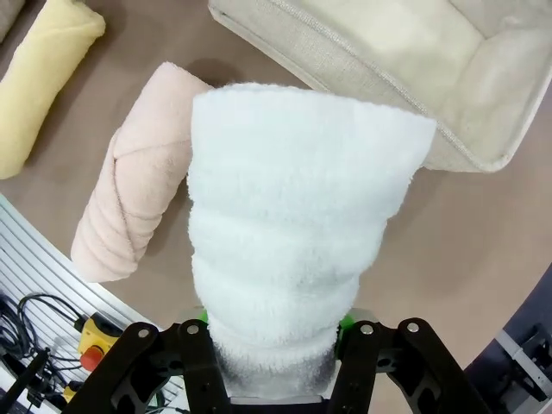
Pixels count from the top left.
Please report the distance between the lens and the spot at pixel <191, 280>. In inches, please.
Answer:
The camera is 13.2 in from the spot at pixel <191, 280>.
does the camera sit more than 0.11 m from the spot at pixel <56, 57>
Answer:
Yes.
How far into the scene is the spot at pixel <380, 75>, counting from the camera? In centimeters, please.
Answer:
About 17.4 cm from the camera.
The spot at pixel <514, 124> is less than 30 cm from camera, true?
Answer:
Yes.
